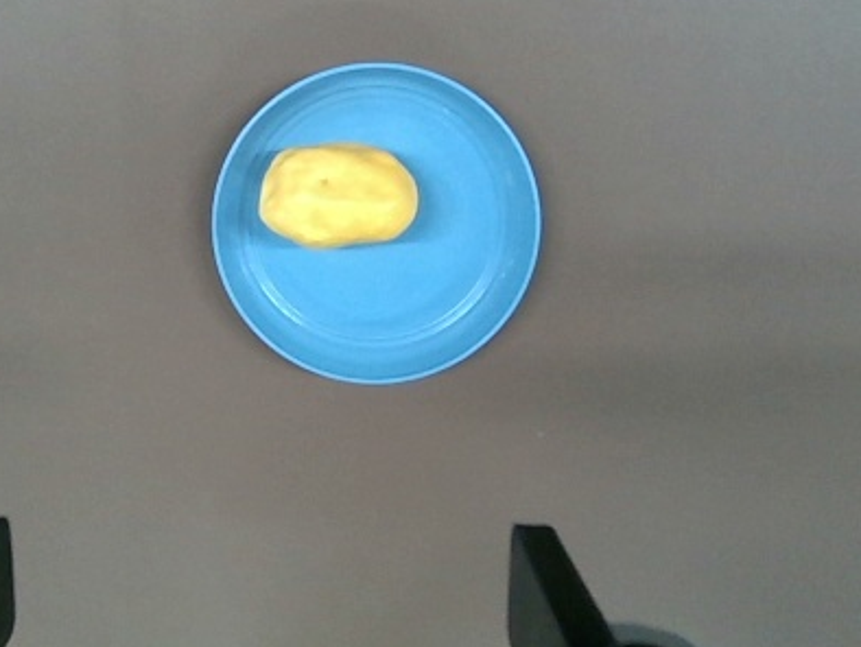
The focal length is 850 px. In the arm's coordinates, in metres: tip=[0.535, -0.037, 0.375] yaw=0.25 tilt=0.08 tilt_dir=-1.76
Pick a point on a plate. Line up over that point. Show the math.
Plate: pixel (394, 311)
Where the gripper would land: (320, 229)
Gap right in the picture ≈ 0.046 m
Gap up in the picture ≈ -0.064 m
Picture right, in the arm's axes = (cos(yaw), sin(yaw)) = (cos(0.25), sin(0.25)) = (0.969, 0.247)
Picture up, in the arm's axes = (-sin(yaw), cos(yaw)) = (-0.247, 0.969)
Move = gap right * picture right + gap up * picture up = 0.046 * (0.969, 0.247) + (-0.064) * (-0.247, 0.969) = (0.060, -0.051) m
New position = tip + move = (0.535, -0.037) + (0.060, -0.051) = (0.595, -0.088) m
Length of the move = sqrt(0.060^2 + (-0.051)^2) = 0.079 m
Lined up to begin with (within 0.02 m)? 0.079 >= 0.02, so no
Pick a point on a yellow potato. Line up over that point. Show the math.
Yellow potato: pixel (335, 195)
Where the gripper would land: (320, 229)
Gap right in the picture ≈ 0.009 m
Gap up in the picture ≈ 0.019 m
Picture right, in the arm's axes = (cos(yaw), sin(yaw)) = (cos(0.25), sin(0.25)) = (0.969, 0.247)
Picture up, in the arm's axes = (-sin(yaw), cos(yaw)) = (-0.247, 0.969)
Move = gap right * picture right + gap up * picture up = 0.009 * (0.969, 0.247) + 0.019 * (-0.247, 0.969) = (0.004, 0.021) m
New position = tip + move = (0.535, -0.037) + (0.004, 0.021) = (0.539, -0.016) m
Length of the move = sqrt(0.004^2 + 0.021^2) = 0.021 m
Lined up to begin with (within 0.02 m)? 0.021 >= 0.02, so no
